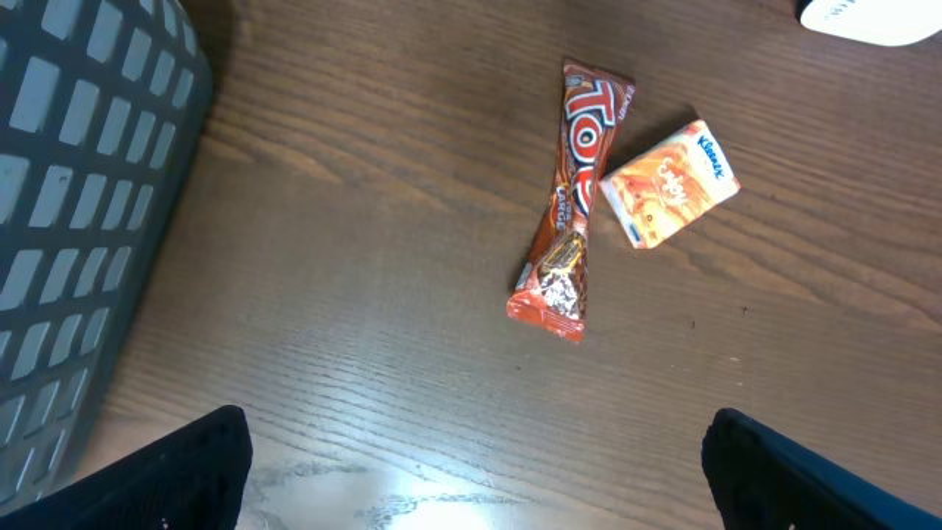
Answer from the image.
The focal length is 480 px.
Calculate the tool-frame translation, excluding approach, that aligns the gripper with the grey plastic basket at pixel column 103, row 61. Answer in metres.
0.155 m left, 0.062 m up.
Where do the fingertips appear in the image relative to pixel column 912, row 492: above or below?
Above.
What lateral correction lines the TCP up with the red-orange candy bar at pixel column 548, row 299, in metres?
0.047 m right.
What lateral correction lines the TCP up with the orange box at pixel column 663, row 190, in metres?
0.119 m right.
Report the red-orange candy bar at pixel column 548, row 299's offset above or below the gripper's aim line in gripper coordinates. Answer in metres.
0.080 m down.
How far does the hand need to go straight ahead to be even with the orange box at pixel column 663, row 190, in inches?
Roughly 8.6 in.
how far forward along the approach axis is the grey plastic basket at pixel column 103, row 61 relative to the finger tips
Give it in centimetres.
Roughly 14.4 cm.
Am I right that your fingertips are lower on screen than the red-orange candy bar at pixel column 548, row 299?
Yes.
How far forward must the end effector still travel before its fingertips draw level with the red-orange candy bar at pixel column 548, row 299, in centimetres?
Roughly 19.2 cm.
